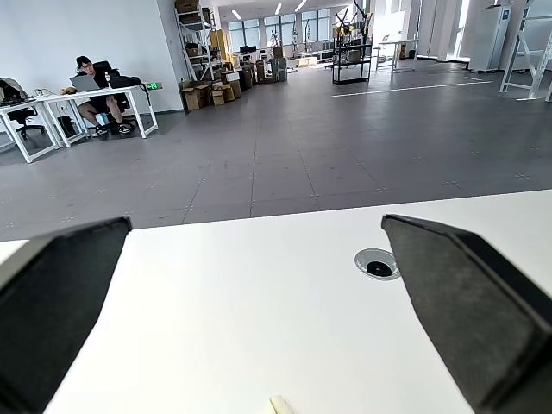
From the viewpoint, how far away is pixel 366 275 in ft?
1.201

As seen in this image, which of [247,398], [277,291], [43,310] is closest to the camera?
[43,310]

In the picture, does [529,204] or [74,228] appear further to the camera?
[529,204]

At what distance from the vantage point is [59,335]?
0.065m

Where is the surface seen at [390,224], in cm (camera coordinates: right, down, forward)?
(4.2, 0.2, 9.5)

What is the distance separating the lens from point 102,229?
85 mm

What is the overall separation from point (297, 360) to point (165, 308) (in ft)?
0.624

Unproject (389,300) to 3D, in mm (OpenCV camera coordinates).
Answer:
(143, 102, 329)

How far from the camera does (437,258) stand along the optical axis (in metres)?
0.070

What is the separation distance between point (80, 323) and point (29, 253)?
1.00 inches

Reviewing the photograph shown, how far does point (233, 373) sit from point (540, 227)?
510mm

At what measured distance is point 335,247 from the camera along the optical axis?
0.422 meters

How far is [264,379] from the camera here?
0.263 m

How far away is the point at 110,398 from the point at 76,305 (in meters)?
0.266

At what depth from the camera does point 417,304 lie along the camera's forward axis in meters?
0.080

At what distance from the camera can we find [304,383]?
0.256 m

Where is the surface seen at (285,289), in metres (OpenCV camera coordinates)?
(0.013, 0.096, 0.359)

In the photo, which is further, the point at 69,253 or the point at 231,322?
the point at 231,322

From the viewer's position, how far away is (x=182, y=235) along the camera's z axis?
0.487 meters

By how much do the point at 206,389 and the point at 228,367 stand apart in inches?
1.10

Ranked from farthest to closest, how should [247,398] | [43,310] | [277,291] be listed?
1. [277,291]
2. [247,398]
3. [43,310]
